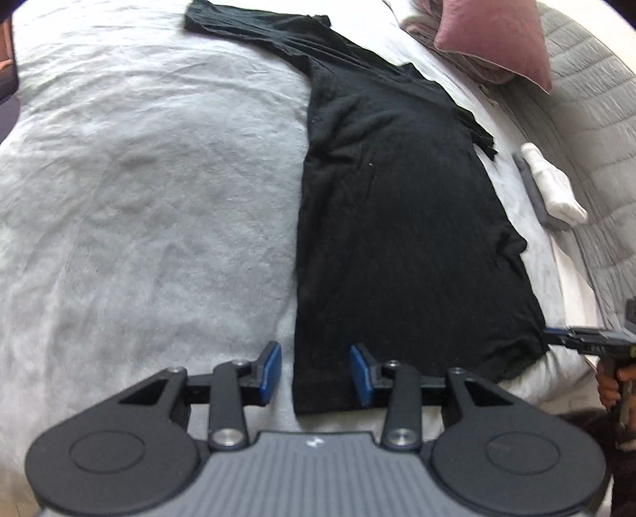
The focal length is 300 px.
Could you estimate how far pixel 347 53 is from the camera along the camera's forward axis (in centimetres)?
35.1

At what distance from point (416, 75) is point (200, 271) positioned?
561mm

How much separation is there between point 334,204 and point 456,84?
2.385ft

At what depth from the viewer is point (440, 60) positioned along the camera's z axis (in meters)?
0.698

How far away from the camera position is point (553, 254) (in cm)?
47.7

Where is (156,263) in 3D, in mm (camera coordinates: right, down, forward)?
(-84, -9, 143)

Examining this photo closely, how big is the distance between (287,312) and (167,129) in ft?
0.505

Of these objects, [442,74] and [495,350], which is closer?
[495,350]

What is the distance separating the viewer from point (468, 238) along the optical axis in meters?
0.290

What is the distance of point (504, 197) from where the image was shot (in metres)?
0.430

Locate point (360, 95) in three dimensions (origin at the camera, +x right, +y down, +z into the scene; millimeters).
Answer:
(55, -222, 305)

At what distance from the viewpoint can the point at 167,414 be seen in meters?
0.065

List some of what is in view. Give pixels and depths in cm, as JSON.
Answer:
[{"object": "pale grey bed", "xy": [139, 179], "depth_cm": 15.2}]

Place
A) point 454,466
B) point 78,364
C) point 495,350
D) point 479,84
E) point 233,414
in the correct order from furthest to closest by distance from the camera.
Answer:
point 479,84 > point 495,350 > point 78,364 > point 233,414 > point 454,466

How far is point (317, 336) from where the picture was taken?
0.171 metres

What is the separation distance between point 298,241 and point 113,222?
11.5cm

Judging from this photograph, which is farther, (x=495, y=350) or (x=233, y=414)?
(x=495, y=350)

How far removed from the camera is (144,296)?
0.437 feet
